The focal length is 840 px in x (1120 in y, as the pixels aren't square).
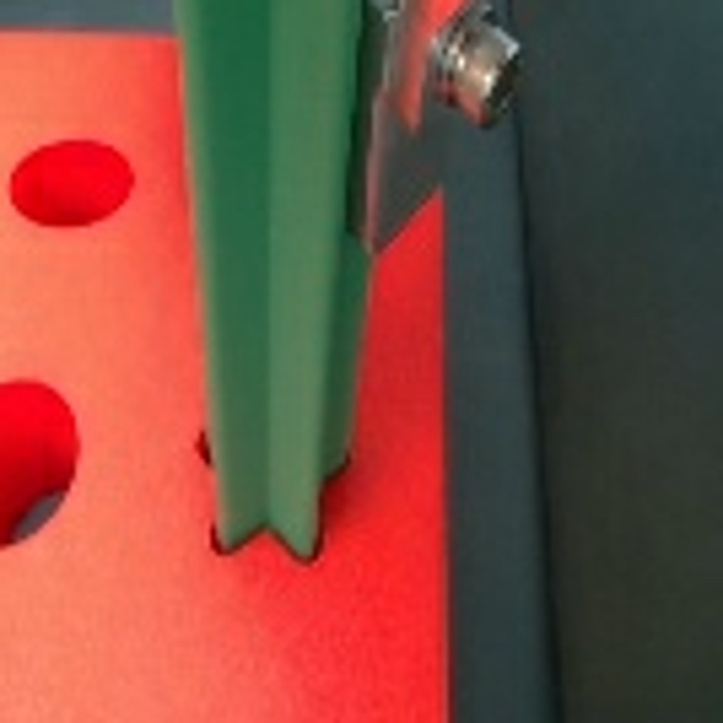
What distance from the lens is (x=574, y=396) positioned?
24.9cm

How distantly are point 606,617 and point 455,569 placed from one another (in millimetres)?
45

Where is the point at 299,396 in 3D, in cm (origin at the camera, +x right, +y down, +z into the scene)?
(-1.2, 0.5, 16.5)

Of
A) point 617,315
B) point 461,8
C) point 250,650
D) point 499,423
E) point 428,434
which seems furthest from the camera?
point 499,423

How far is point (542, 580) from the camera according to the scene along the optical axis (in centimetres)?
24.6

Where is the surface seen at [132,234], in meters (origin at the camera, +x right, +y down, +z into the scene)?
(-0.065, -0.027, 0.233)

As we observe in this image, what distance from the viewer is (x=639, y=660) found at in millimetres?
207

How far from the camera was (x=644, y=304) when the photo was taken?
0.239 metres

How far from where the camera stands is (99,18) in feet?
1.116

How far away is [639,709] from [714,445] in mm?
50

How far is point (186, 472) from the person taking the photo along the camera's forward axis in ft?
0.671

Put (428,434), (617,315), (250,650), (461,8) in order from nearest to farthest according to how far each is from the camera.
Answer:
(461,8), (250,650), (428,434), (617,315)

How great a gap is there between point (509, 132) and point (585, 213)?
0.058m

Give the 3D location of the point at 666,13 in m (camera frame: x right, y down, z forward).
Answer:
(0.095, -0.082, 0.268)

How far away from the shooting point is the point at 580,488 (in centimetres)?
23.8

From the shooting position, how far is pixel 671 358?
0.743ft

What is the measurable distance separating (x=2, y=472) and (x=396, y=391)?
111 millimetres

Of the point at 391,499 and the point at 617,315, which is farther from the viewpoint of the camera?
the point at 617,315

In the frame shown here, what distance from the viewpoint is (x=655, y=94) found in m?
0.261

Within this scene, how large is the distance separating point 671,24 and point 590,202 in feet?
0.158

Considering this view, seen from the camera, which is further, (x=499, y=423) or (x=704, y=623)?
(x=499, y=423)

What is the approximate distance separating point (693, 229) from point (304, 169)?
14.4 centimetres

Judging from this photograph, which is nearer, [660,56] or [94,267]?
[94,267]
